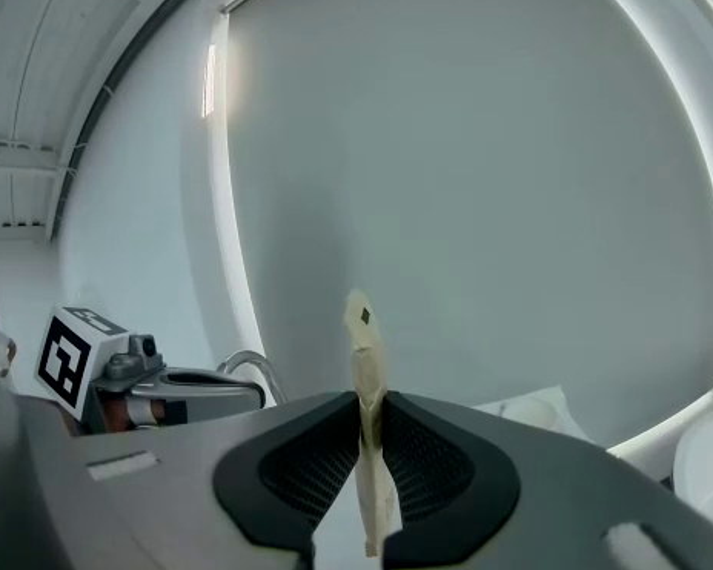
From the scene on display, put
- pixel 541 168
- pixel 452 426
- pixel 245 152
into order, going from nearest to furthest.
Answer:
pixel 452 426, pixel 541 168, pixel 245 152

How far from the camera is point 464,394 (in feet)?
1.645

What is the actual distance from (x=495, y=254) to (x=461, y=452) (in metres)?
0.497

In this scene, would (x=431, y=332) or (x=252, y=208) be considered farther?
(x=252, y=208)

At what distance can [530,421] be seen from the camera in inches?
9.62

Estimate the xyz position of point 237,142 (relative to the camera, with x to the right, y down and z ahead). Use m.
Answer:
(-0.405, -0.473, 0.666)

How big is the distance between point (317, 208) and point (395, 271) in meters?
0.262

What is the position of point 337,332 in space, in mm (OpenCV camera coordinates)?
(-51, 123, 595)

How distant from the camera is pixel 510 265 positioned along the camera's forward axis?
17.57 inches

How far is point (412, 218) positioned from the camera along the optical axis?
0.509m

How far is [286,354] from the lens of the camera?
0.657m

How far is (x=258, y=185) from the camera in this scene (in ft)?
2.116

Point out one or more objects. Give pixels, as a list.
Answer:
- wrapped toothbrush [368, 358]

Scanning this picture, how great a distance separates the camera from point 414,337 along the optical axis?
531mm

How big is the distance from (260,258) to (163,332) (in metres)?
0.398

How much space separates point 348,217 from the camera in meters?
0.560

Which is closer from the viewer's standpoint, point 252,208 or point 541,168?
point 541,168

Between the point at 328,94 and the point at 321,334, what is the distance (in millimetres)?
670
